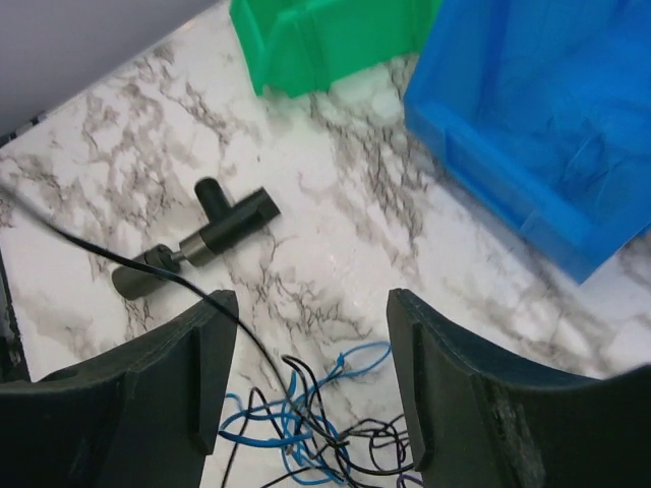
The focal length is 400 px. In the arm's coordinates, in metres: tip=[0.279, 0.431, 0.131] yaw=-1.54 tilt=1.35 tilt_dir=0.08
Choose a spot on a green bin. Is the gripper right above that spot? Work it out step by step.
Green bin: at (301, 45)
Spot straight below the gripper: (358, 359)
Error right in the picture ≈ -0.023 m
Error up in the picture ≈ 0.223 m
Picture right, in the arm's axes = (cos(yaw), sin(yaw)) = (cos(-1.54), sin(-1.54)) = (0.031, -1.000)
Picture up, in the arm's axes = (-sin(yaw), cos(yaw)) = (1.000, 0.031)
Move = error right × picture right + error up × picture up = -0.023 × (0.031, -1.000) + 0.223 × (1.000, 0.031) = (0.222, 0.030) m
Goal = tip + move = (0.279, 0.431) + (0.222, 0.030) = (0.501, 0.461) m
Length of the move = √(0.222² + 0.030²) = 0.224 m
Lined up (within 0.02 m)? 0.224 ≥ 0.02, so no
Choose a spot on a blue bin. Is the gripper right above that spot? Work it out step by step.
Blue bin: at (527, 97)
Spot straight below the gripper: (358, 359)
Error right in the picture ≈ 0.139 m
Error up in the picture ≈ 0.183 m
Picture right, in the arm's axes = (cos(yaw), sin(yaw)) = (cos(-1.54), sin(-1.54)) = (0.031, -1.000)
Picture up, in the arm's axes = (-sin(yaw), cos(yaw)) = (1.000, 0.031)
Move = error right × picture right + error up × picture up = 0.139 × (0.031, -1.000) + 0.183 × (1.000, 0.031) = (0.187, -0.133) m
Goal = tip + move = (0.279, 0.431) + (0.187, -0.133) = (0.466, 0.298) m
Length of the move = √(0.187² + (-0.133)²) = 0.229 m
Lined up (within 0.02 m)? 0.229 ≥ 0.02, so no
